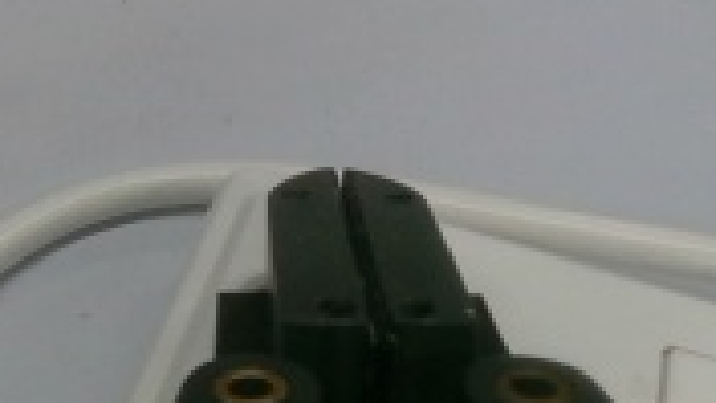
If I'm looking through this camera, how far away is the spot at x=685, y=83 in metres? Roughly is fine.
About 0.18 m from the camera.

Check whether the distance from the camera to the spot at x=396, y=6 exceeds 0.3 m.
Nope.

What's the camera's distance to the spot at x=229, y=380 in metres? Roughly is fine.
It's about 0.07 m away.

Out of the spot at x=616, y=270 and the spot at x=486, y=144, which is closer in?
the spot at x=616, y=270

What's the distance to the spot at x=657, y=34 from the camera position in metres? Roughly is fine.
I'd say 0.19 m.

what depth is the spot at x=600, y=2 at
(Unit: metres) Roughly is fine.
0.19 m.

